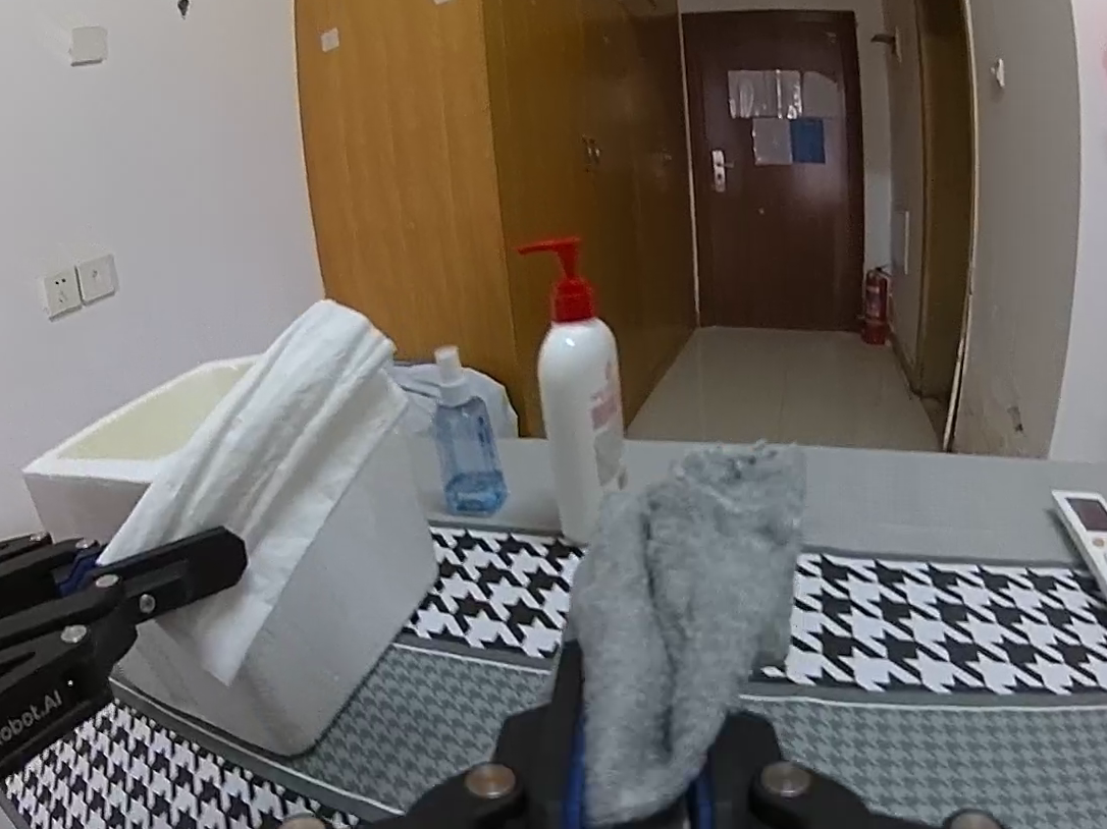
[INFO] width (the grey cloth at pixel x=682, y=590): 38 mm.
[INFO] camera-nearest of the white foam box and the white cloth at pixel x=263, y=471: The white cloth.
